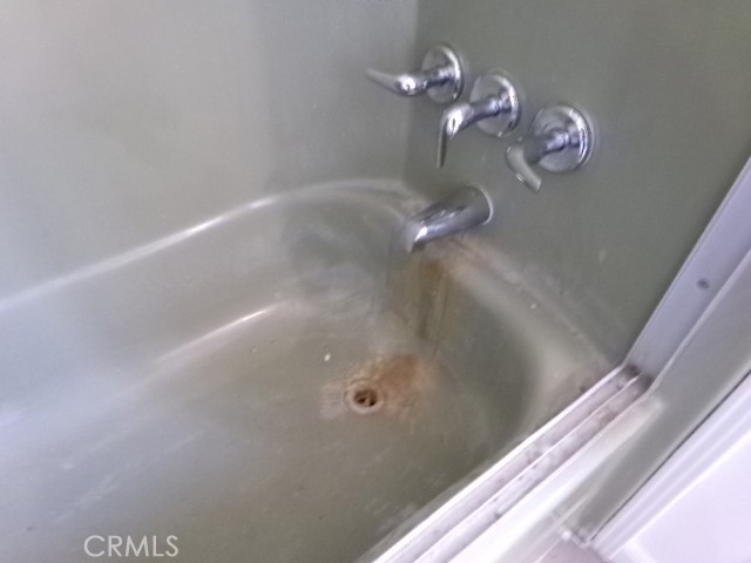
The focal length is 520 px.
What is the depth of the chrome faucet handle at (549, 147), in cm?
58.9
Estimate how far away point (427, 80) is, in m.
0.678
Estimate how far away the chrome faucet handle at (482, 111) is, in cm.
66.2
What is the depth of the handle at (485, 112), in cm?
66.2
